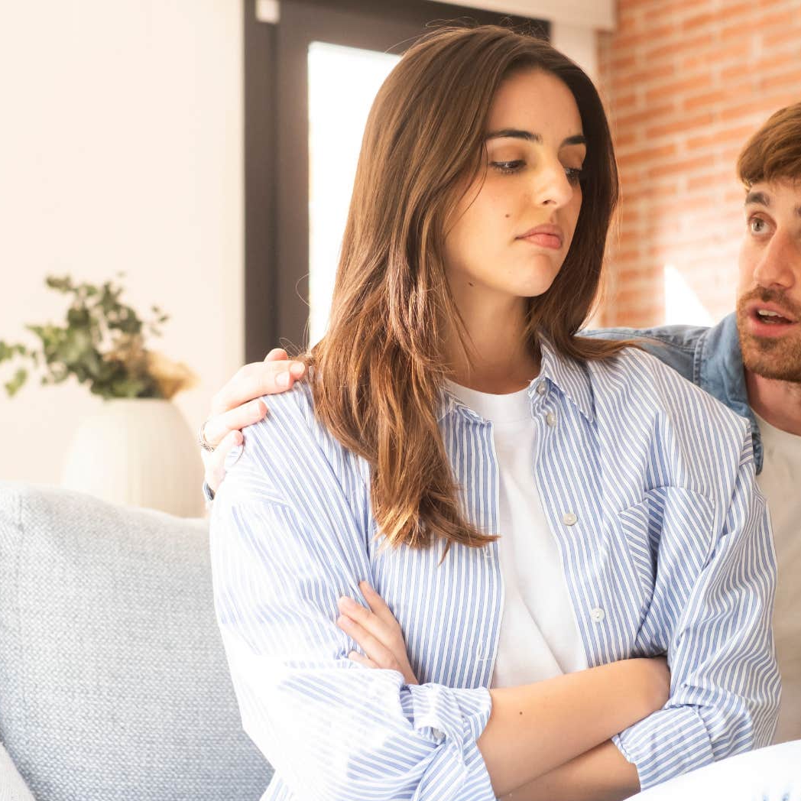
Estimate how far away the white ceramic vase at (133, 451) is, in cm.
242.6
